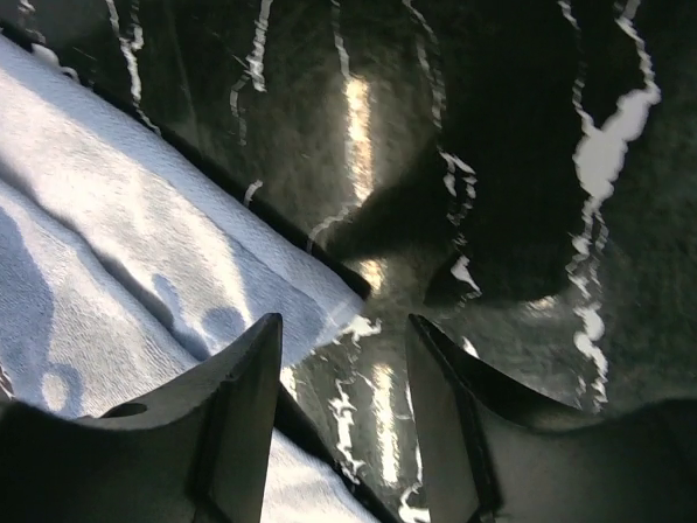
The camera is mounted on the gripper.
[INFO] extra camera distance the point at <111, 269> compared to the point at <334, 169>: 6 cm
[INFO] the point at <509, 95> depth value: 12 cm
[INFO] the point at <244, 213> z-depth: 16 cm
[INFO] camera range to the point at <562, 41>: 11 cm
